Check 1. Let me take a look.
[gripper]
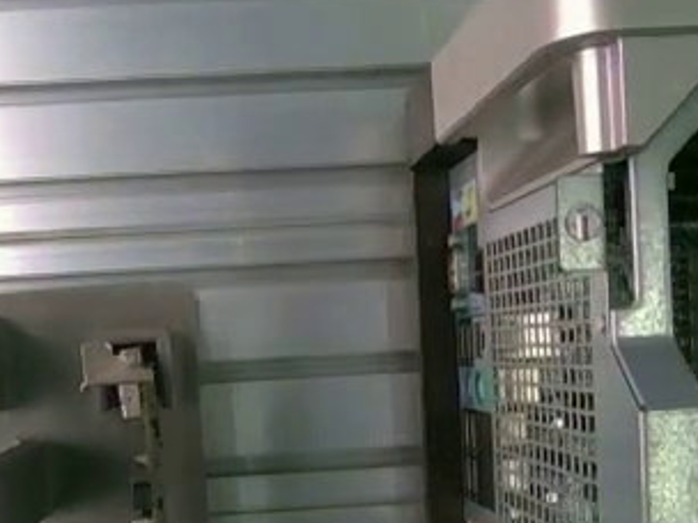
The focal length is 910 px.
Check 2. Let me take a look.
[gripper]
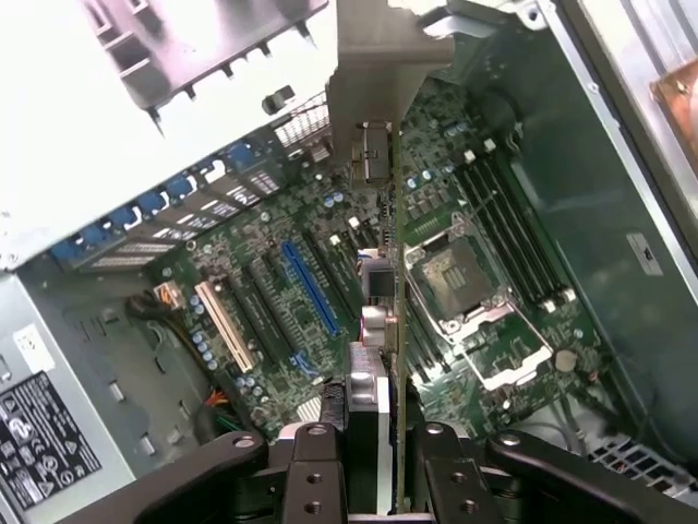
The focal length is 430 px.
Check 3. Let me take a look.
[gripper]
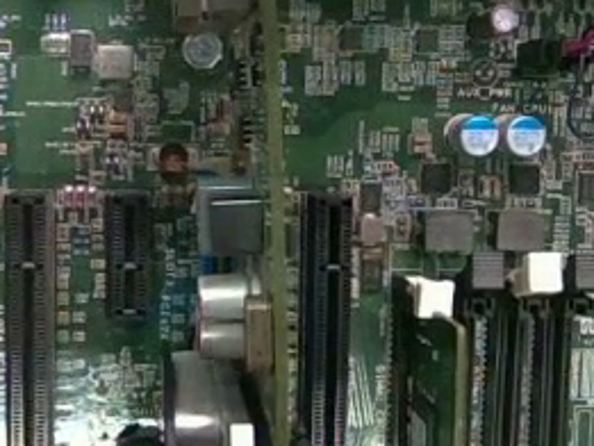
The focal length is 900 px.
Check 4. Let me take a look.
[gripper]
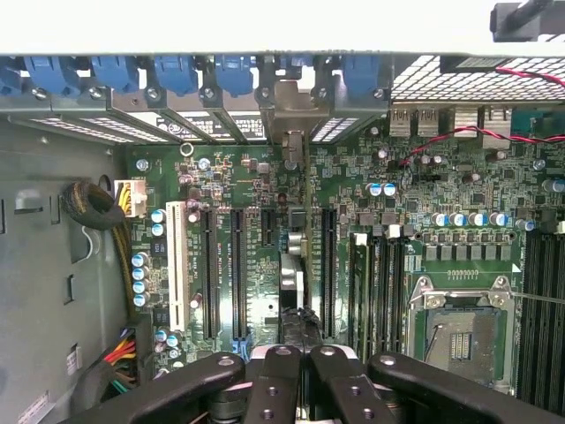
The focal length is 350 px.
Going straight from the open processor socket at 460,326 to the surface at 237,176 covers 7in.
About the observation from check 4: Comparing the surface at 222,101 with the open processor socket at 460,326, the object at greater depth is the open processor socket at 460,326.
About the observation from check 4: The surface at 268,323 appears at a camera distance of 10in.
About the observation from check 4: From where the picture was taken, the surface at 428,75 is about 6in away.
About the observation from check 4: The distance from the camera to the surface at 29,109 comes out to 5in.
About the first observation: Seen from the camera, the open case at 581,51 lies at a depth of 9in.
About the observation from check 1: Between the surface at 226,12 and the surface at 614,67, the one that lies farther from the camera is the surface at 226,12.
